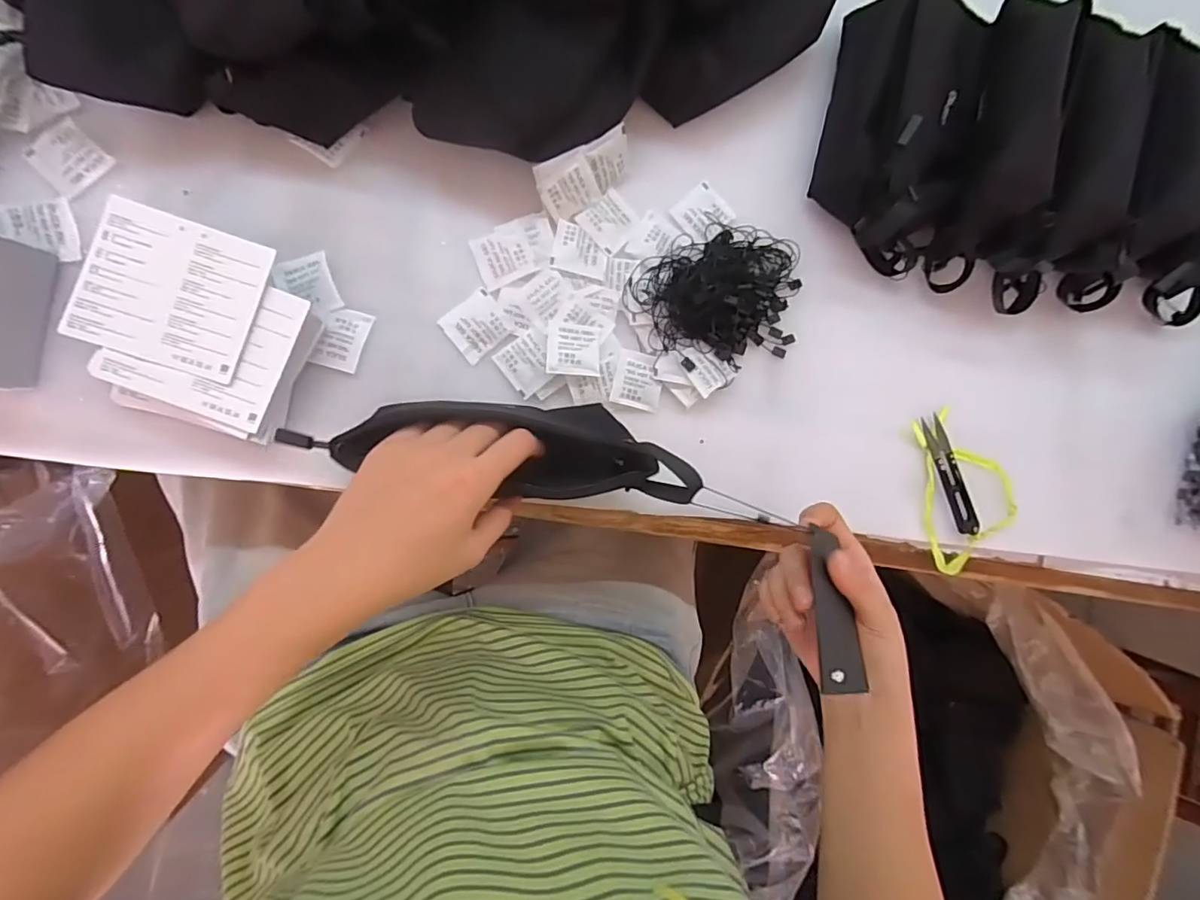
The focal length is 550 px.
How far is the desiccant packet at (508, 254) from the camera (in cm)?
39.7
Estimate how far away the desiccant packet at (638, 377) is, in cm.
41.4
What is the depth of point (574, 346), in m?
0.394
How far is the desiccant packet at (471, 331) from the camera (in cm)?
39.3
